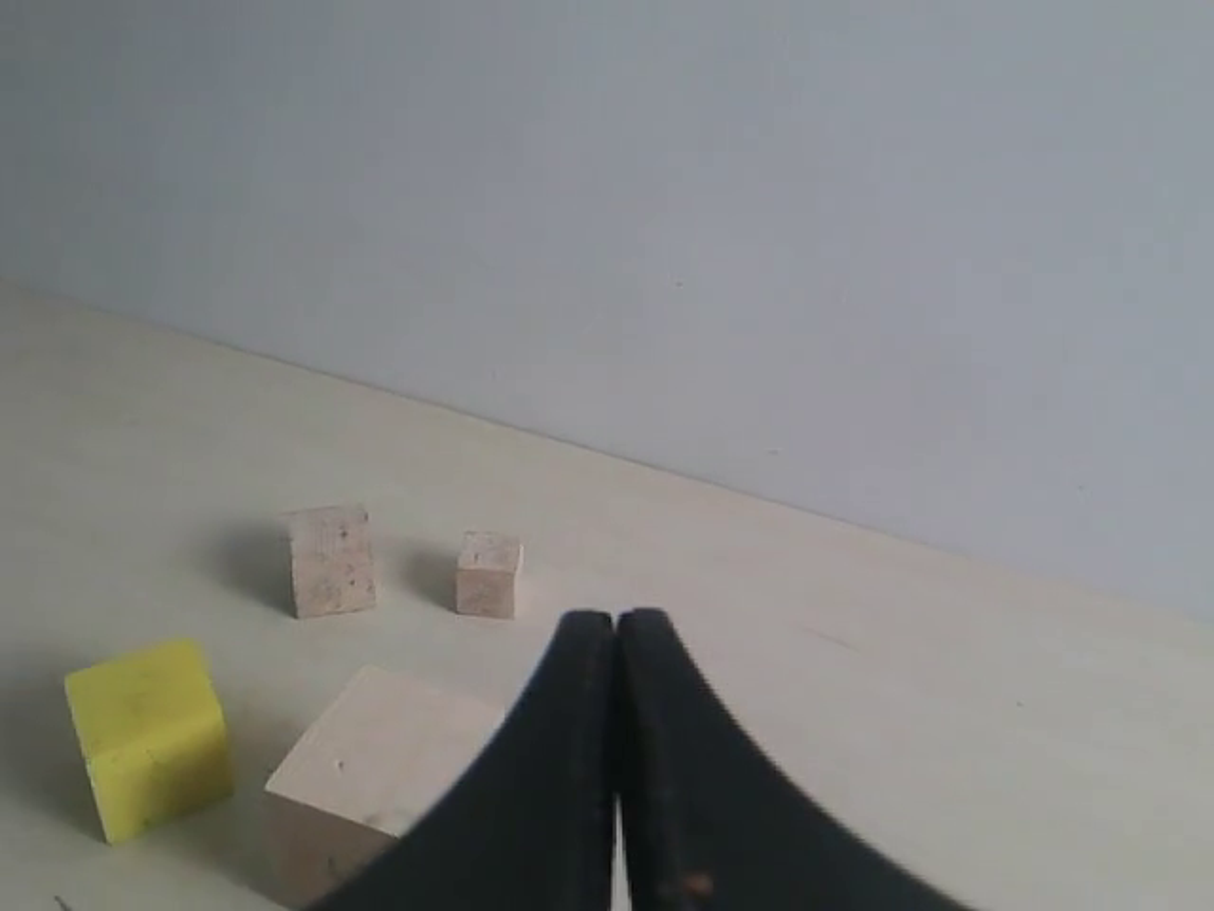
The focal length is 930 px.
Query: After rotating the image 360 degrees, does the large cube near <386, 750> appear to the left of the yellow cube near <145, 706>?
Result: No.
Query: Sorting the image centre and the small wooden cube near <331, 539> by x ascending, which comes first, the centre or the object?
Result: The object.
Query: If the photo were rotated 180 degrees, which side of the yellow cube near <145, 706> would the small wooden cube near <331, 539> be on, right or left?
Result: Left.
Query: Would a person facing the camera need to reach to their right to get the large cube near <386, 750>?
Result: Yes.
